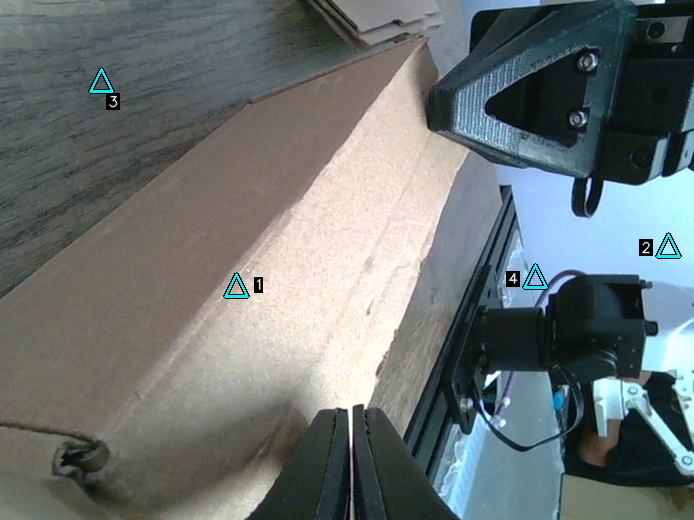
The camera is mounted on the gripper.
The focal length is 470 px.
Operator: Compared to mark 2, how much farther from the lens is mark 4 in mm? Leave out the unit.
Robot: 109
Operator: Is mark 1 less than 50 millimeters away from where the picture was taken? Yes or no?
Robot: no
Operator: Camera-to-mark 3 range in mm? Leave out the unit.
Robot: 163
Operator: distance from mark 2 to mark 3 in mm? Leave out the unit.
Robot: 747
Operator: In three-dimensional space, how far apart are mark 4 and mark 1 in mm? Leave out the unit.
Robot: 770
